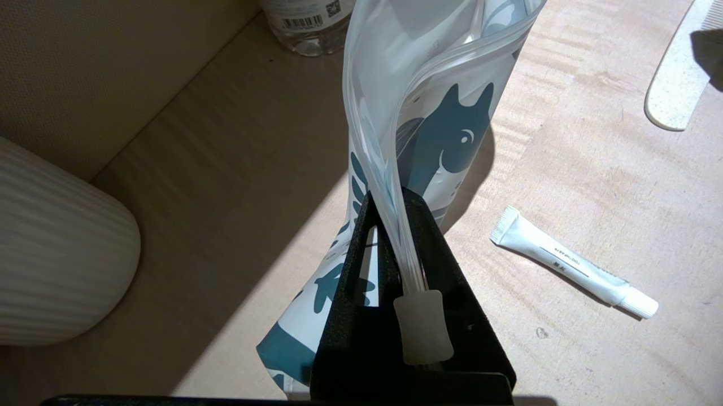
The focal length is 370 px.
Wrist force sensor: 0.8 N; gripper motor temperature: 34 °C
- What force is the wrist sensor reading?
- 0.8 N
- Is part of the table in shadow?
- Yes, a large part of the table on the left is in shadow.
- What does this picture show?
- It shows a black gripper at an open animal-print zip pouch on a light wooden table, with a small tube, a comb, a clear bottle and a ribbed white container around it.
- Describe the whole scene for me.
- A black gripper is at a pale wooden table, by an open zip pouch printed with blue-grey animal shapes. A small white tube and part of a comb lie in bright light on the right. A ribbed white container and the bottom of a clear bottle with a label stand in the shade on the left and at the top.
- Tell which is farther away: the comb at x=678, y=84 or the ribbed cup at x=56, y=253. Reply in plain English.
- Of the comb at x=678, y=84 and the ribbed cup at x=56, y=253, the camera is farther from the comb.
